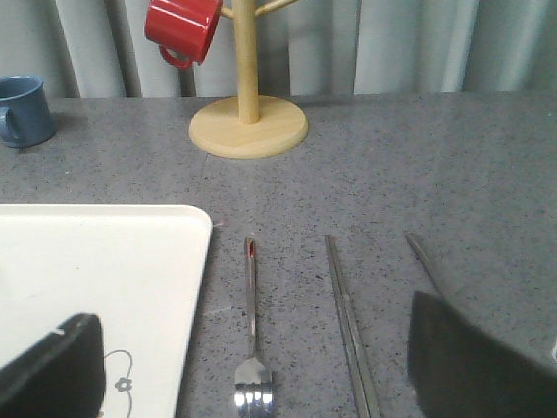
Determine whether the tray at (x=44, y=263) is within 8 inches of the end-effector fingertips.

nope

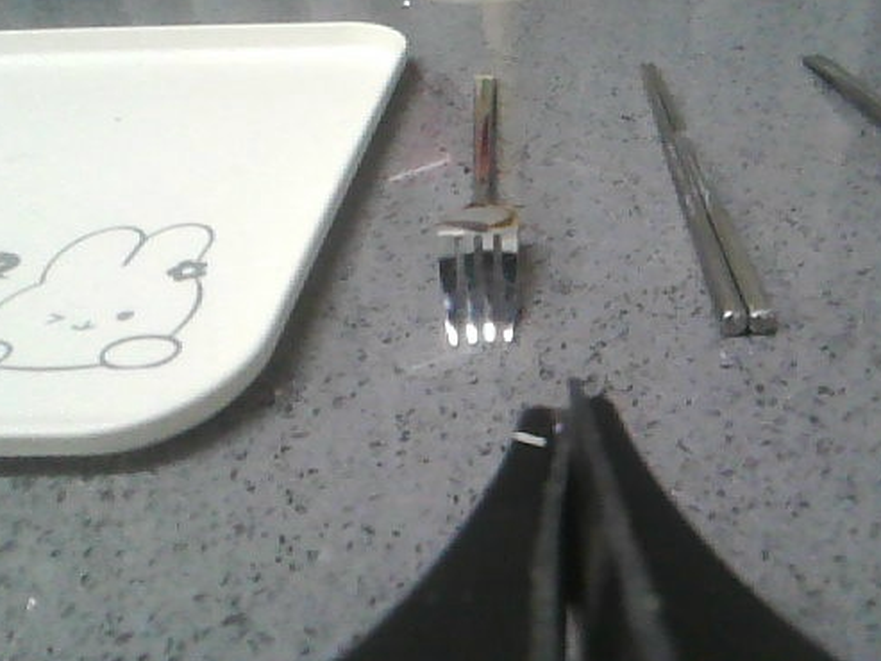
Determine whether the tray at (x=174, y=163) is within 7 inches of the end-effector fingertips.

nope

